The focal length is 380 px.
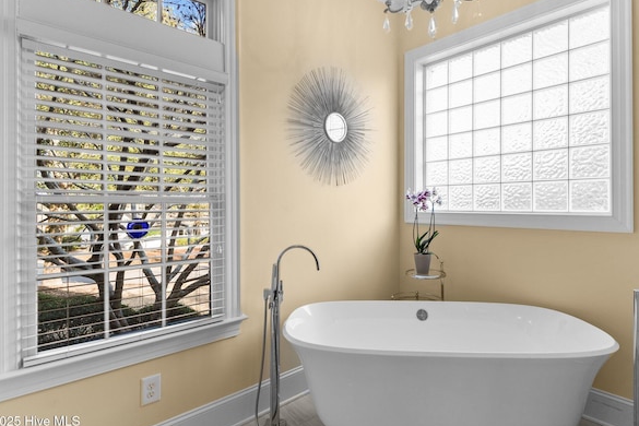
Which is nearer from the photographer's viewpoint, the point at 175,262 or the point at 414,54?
the point at 175,262

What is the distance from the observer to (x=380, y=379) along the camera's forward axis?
161 centimetres

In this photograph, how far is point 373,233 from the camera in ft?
9.16

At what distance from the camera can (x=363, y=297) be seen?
2.74 meters

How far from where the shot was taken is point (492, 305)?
7.38 feet

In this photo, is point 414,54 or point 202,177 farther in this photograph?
point 414,54

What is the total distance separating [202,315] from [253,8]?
1691 millimetres

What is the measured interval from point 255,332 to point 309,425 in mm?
570

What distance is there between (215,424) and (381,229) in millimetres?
1656

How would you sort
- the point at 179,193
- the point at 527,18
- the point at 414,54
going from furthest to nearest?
1. the point at 414,54
2. the point at 527,18
3. the point at 179,193

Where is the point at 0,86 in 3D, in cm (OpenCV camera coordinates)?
(-113, -45, 137)

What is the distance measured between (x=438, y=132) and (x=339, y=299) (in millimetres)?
1448

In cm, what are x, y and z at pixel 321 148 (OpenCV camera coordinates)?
(2, -42, 244)

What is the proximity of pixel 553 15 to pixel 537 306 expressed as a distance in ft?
5.65

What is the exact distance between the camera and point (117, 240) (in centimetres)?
168

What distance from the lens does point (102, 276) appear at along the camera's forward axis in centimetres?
165

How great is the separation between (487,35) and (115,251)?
250 cm

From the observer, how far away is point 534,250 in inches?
87.9

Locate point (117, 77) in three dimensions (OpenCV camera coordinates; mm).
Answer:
(-868, -586, 1636)

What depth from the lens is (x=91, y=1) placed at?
1566mm

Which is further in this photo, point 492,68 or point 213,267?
point 492,68

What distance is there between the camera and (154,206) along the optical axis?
181 centimetres

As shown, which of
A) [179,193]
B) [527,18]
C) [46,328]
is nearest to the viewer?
[46,328]
